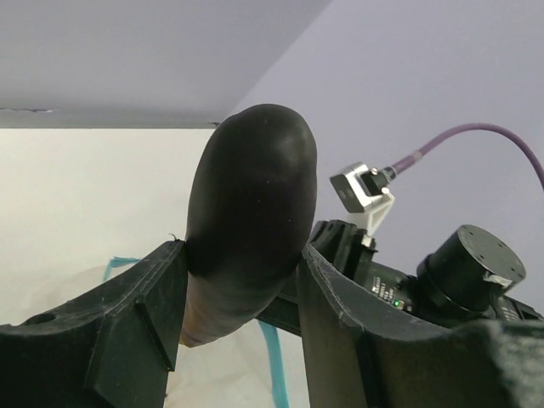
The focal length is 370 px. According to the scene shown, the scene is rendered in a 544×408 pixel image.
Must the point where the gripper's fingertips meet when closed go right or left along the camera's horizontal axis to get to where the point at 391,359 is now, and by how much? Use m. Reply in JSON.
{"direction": "right", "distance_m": 0.027}

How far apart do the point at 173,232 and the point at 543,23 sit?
0.702 m

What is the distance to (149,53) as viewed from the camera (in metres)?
0.630

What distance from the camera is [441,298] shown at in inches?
11.73

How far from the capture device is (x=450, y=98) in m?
0.710

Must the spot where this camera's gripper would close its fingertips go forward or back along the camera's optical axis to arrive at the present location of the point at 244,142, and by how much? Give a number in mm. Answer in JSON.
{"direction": "back", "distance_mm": 41}

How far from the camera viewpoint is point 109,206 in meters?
0.576

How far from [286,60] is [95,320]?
2.869 feet

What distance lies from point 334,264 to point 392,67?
585mm

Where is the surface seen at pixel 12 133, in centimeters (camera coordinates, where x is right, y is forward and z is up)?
(-38.8, 52.8, 10.5)

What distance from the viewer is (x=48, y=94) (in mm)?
573

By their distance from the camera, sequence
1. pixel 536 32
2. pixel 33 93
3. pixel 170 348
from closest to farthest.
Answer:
pixel 170 348
pixel 33 93
pixel 536 32

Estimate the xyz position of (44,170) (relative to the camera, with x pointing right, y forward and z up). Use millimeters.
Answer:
(-340, 531, 50)

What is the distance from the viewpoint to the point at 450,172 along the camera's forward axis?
2.405ft

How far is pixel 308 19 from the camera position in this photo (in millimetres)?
832

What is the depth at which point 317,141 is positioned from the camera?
86.3cm

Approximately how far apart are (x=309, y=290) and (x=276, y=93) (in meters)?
0.839

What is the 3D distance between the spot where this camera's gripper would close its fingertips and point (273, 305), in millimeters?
172

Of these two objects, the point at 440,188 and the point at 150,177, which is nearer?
the point at 150,177

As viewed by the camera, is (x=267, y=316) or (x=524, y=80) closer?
(x=267, y=316)

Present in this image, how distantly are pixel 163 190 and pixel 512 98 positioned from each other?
0.643 metres

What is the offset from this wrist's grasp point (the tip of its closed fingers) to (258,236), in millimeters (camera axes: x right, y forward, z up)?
(8, -34, 8)

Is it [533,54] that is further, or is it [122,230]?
[533,54]

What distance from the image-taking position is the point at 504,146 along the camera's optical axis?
0.685 m

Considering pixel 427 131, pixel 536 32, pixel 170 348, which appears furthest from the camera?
pixel 427 131

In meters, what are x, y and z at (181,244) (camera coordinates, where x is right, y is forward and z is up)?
(-0.034, 0.135, -0.015)

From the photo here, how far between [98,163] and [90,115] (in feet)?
0.403
